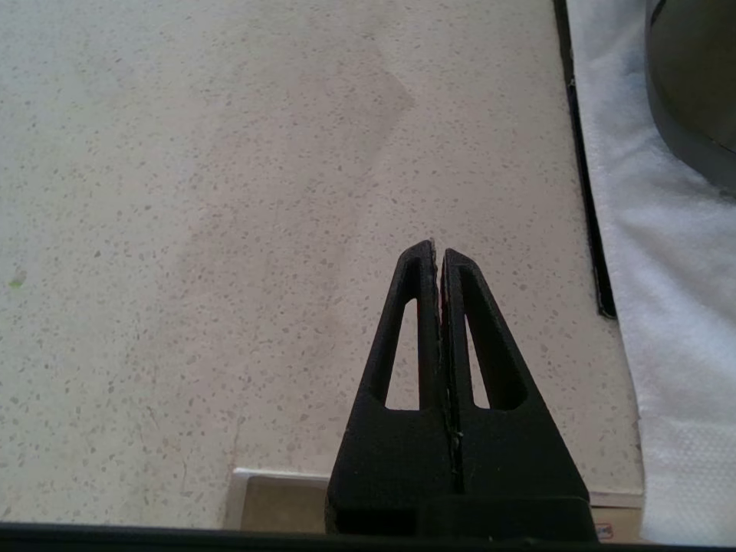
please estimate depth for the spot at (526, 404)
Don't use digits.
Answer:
Eight centimetres
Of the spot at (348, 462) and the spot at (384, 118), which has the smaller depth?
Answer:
The spot at (348, 462)
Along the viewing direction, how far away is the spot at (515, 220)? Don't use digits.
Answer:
Thirty-four centimetres
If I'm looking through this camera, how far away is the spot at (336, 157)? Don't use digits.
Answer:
Thirty-seven centimetres
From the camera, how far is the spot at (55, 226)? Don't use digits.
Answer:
Thirty-four centimetres
